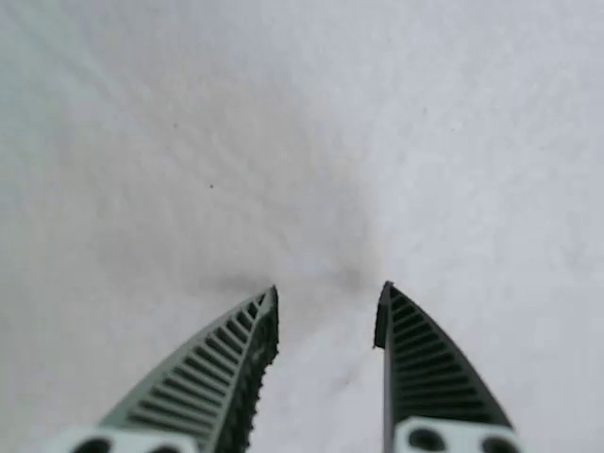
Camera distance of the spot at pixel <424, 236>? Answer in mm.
Around 142 mm.
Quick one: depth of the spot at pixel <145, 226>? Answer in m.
It's 0.136 m away.
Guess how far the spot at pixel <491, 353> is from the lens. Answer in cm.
Looks like 14.6 cm.
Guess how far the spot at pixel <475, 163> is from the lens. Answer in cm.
The camera is 13.9 cm from the spot at pixel <475, 163>.
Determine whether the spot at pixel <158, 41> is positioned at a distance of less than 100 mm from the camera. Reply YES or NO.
NO.
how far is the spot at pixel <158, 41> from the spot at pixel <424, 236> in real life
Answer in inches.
My estimate is 4.1 in.
